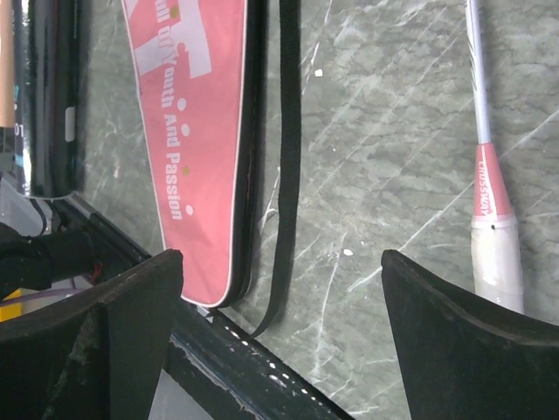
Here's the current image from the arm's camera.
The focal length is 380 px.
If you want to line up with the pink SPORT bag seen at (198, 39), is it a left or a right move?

left

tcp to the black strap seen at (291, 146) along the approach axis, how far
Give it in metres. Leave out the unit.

0.163

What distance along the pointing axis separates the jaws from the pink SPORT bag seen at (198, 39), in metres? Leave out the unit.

0.258

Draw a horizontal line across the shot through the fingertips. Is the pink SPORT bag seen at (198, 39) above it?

yes

